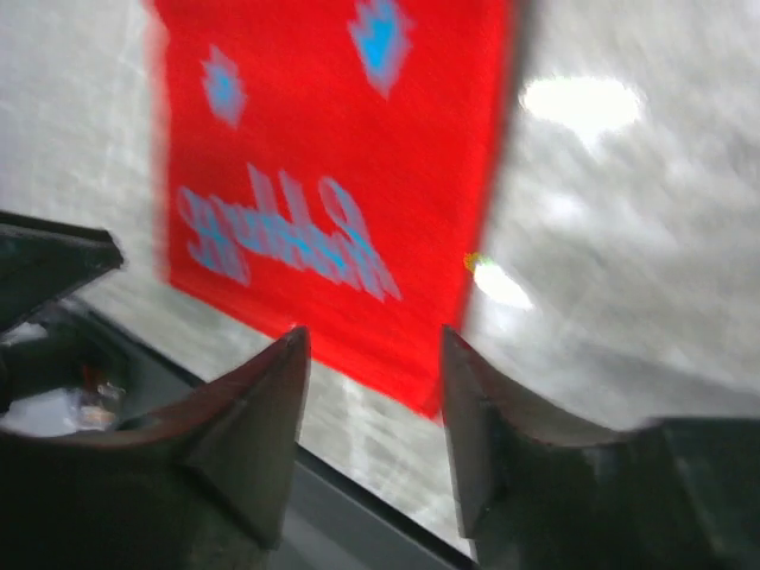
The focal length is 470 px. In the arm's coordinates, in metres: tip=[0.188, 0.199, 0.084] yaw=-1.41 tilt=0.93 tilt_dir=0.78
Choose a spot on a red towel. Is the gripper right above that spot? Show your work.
Red towel: at (334, 125)
Spot straight below the gripper: (483, 303)
Offset right in the image: about -0.083 m
Offset up in the image: about 0.083 m
Image right, in the arm's axes = (cos(yaw), sin(yaw)) = (cos(-1.41), sin(-1.41)) = (0.160, -0.987)
Image up, in the arm's axes = (-sin(yaw), cos(yaw)) = (0.987, 0.160)
Move = offset right * image right + offset up * image up = -0.083 * (0.160, -0.987) + 0.083 * (0.987, 0.160) = (0.069, 0.095) m
Goal = tip + move = (0.188, 0.199) + (0.069, 0.095) = (0.257, 0.294) m
Length of the move = sqrt(0.069^2 + 0.095^2) = 0.117 m
Lined up (within 0.02 m)? 0.117 >= 0.02, so no
